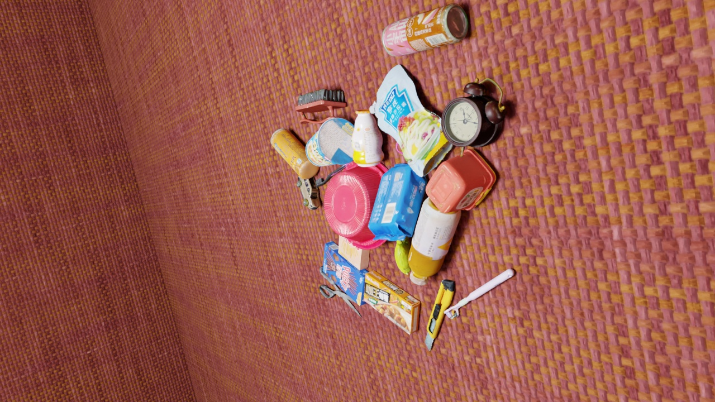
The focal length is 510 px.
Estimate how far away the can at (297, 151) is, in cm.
124.7
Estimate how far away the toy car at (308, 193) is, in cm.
125.0
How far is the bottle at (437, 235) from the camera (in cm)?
92.5
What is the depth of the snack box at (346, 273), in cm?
122.4
